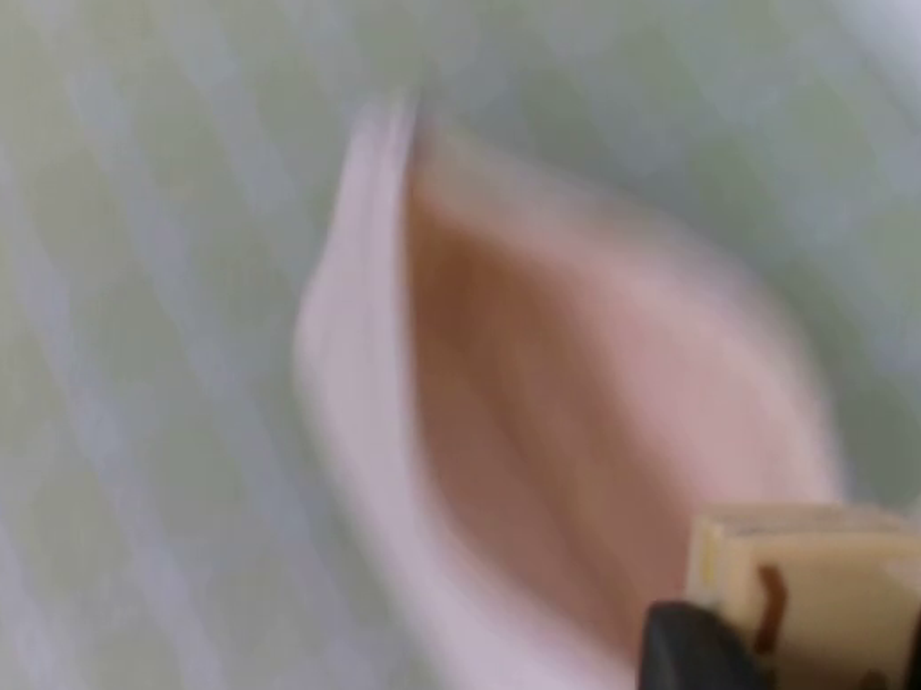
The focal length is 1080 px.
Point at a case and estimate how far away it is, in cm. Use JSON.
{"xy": [562, 424], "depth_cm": 35.0}
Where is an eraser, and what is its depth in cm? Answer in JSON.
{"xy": [807, 608], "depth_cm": 10.8}
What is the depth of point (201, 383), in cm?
35.4
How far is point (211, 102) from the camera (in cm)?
38.3
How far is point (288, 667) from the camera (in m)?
0.33
